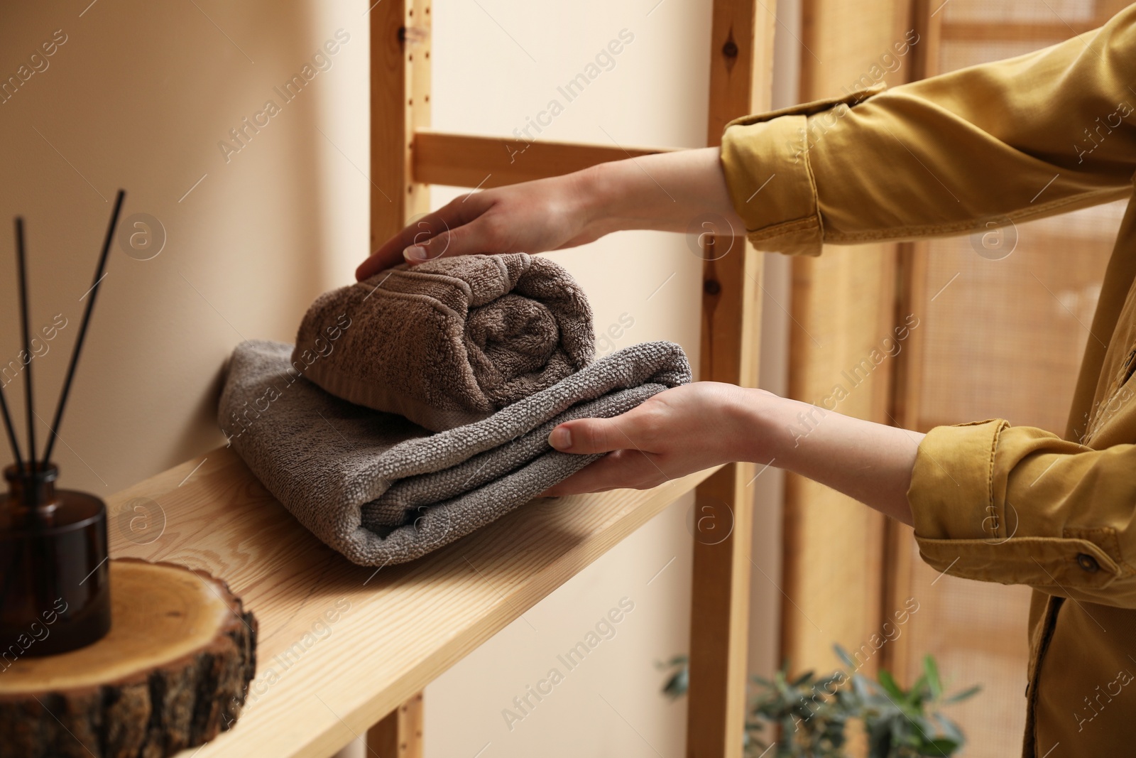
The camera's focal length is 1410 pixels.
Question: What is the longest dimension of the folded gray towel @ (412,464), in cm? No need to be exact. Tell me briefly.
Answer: Around 30 cm long.

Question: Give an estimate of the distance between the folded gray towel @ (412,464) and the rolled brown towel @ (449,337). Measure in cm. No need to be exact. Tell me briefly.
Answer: Approximately 10 cm.

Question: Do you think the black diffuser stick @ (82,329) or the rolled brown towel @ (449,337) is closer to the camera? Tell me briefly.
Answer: The black diffuser stick is nearer.

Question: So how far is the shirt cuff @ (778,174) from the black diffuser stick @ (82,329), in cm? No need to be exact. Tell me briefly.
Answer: About 60 cm apart.

